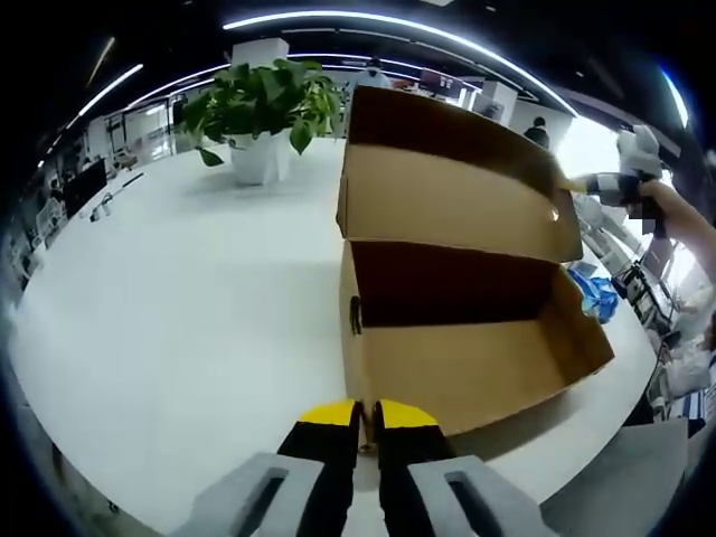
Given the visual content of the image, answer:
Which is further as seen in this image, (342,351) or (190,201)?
(190,201)

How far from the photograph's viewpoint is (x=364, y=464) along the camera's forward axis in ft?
0.50

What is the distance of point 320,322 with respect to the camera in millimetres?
241

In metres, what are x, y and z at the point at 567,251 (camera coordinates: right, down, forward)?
(0.310, -0.064, 0.267)

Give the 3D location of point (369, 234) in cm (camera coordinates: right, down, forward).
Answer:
(0.1, -5.3, 21.2)

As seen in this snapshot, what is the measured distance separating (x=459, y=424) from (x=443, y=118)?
308mm

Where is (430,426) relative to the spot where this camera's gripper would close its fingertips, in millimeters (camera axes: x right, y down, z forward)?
(27, 3, -44)

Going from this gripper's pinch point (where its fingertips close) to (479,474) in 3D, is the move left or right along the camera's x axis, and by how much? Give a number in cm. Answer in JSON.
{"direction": "right", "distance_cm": 3.4}

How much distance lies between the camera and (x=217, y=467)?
0.12 m

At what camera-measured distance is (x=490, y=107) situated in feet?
7.81

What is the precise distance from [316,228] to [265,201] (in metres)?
0.14

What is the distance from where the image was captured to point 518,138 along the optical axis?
21.1cm

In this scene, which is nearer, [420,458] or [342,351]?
[420,458]

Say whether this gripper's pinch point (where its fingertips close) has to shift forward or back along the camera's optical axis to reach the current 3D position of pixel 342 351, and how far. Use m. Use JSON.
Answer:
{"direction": "forward", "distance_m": 0.085}

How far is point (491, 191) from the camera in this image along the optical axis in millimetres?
248

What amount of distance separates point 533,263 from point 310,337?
26.8 centimetres

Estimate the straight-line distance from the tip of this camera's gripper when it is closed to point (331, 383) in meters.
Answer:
0.09

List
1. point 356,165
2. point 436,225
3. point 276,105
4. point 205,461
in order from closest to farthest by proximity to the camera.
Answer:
point 205,461, point 356,165, point 436,225, point 276,105

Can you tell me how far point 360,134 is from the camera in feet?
0.65

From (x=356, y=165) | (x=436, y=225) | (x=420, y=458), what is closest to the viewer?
(x=420, y=458)

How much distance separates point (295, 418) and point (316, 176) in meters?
0.52

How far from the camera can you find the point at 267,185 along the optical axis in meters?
0.45

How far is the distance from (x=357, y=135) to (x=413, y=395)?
25.4cm

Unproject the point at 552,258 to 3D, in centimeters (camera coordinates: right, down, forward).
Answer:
(26.5, -4.8, 26.4)

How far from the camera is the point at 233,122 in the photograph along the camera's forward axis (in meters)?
0.28

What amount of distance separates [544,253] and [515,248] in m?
0.07
